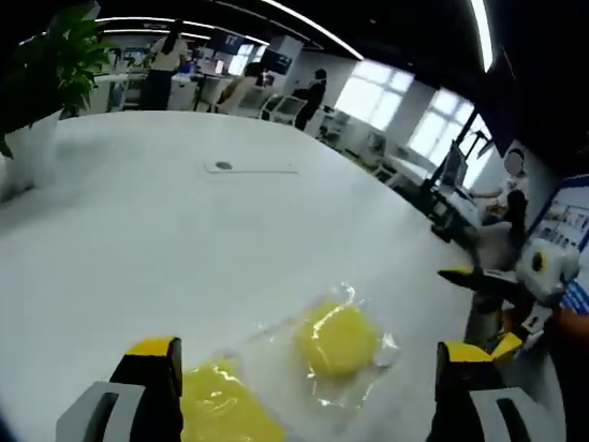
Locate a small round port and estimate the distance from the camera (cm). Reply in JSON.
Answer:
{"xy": [222, 164], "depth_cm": 48.5}

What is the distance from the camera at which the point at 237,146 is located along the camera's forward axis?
2.013 ft

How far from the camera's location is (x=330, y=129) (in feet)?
13.65

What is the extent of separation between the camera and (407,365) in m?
0.22

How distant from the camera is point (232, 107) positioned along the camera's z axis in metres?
2.07

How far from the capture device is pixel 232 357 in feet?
0.58

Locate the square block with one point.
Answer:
[222, 430]

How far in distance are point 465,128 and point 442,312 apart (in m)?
0.93

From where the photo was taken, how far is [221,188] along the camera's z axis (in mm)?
405

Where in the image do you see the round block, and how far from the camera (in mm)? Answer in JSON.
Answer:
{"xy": [337, 340], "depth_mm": 188}

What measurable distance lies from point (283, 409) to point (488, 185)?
14.378ft

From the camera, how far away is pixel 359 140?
4350 mm

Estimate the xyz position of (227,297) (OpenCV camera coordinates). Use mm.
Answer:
(-73, 82, 230)

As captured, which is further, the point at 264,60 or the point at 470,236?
the point at 264,60

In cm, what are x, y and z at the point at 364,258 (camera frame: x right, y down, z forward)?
(12.5, 6.6, 39.1)

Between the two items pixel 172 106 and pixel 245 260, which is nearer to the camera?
pixel 245 260

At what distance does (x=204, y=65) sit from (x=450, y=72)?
3808 mm

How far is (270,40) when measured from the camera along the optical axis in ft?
14.88

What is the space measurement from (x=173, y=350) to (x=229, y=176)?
16.14 inches

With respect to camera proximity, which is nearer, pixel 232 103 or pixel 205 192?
pixel 205 192
